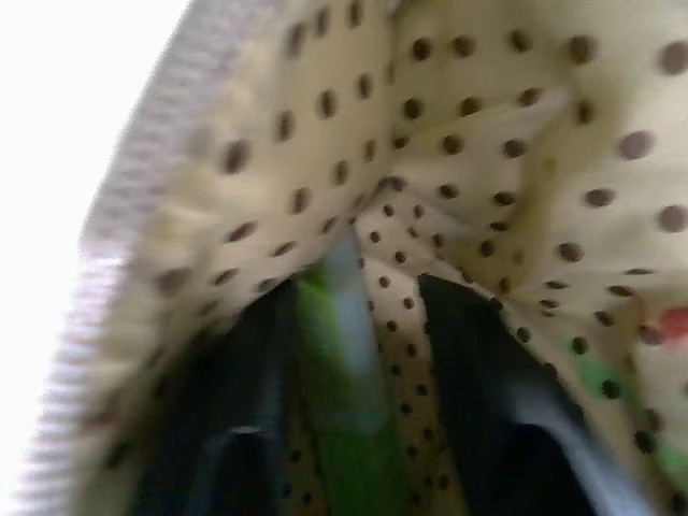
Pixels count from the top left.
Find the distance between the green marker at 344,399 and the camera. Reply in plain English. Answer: The distance between the lens and the green marker at 344,399 is 10.8 centimetres.
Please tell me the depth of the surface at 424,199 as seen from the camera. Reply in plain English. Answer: The surface at 424,199 has a depth from the camera of 9.1 centimetres.
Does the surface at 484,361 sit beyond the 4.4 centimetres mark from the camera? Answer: Yes
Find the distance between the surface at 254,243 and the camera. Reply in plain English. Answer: From the viewpoint of this photo, the surface at 254,243 is 6.8 centimetres away.
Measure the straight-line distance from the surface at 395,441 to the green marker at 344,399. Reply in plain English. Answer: The segment joining the surface at 395,441 and the green marker at 344,399 has a length of 1.9 centimetres.
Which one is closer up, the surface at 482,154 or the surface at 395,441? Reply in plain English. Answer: In the comparison between the surface at 482,154 and the surface at 395,441, the closer to the camera is the surface at 482,154.
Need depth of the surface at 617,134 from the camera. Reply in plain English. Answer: Measured from the camera, the surface at 617,134 is 6.0 centimetres away.
